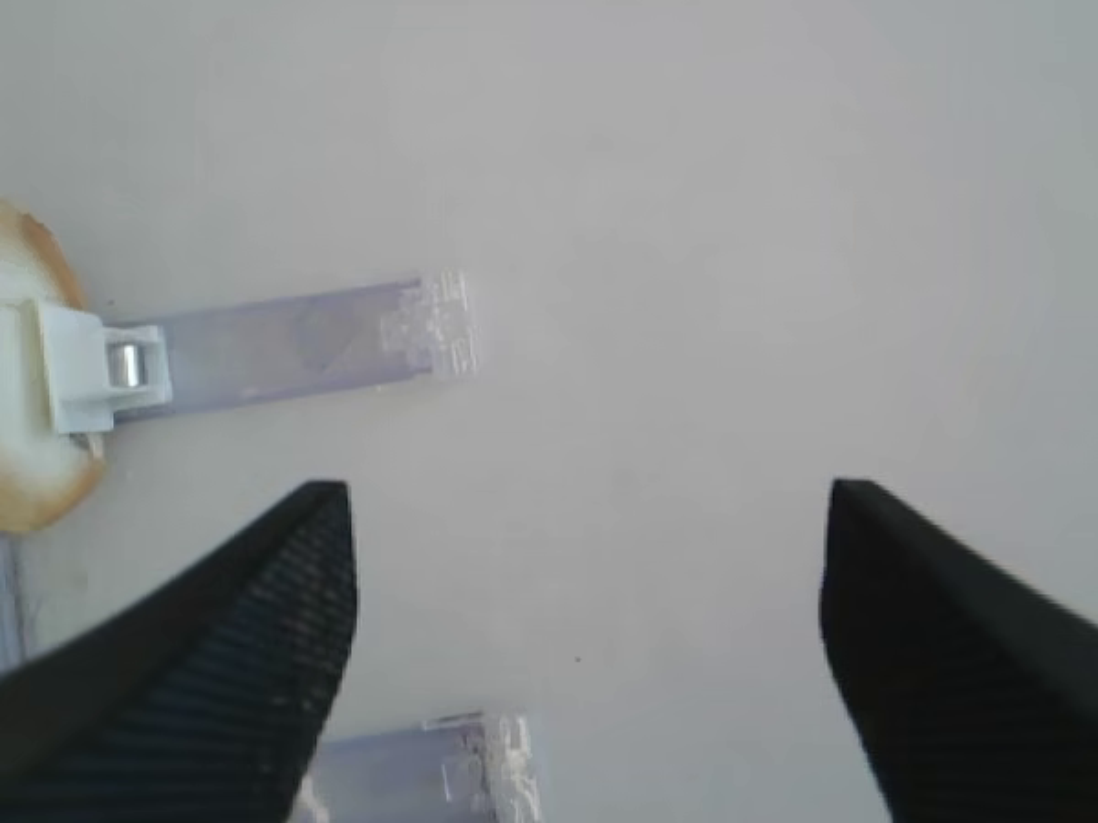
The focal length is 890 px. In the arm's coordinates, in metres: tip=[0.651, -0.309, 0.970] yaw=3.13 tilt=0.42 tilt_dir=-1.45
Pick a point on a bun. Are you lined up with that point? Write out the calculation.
Bun: pixel (50, 470)
Going straight down, the gripper lands at: (614, 447)
Offset right in the image ≈ -0.162 m
Offset up in the image ≈ -0.005 m
Image right, in the arm's axes = (cos(yaw), sin(yaw)) = (cos(3.13), sin(3.13)) = (-1.000, 0.012)
Image up, in the arm's axes = (-sin(yaw), cos(yaw)) = (-0.012, -1.000)
Move = offset right × image right + offset up × image up = -0.162 × (-1.000, 0.012) + (-0.005) × (-0.012, -1.000) = (0.162, 0.003) m
Target = tip + move = (0.651, -0.309) + (0.162, 0.003) = (0.813, -0.306) m
Distance to move = √(0.162² + 0.003²) = 0.162 m
Lined up (within 0.02 m)? 0.162 ≥ 0.02, so no
